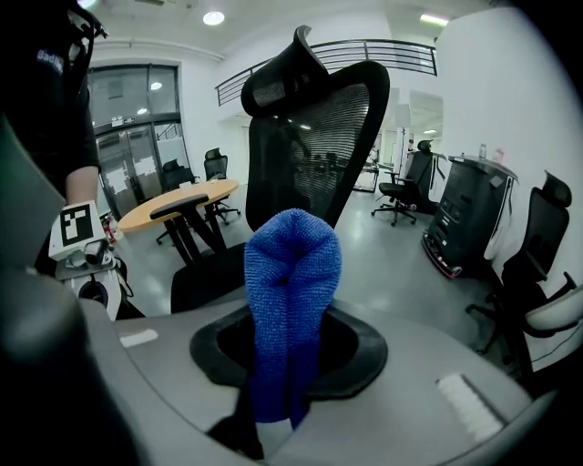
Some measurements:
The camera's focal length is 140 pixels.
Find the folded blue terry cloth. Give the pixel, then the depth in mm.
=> [291, 272], 83 mm
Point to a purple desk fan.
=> I don't see any purple desk fan in this image.
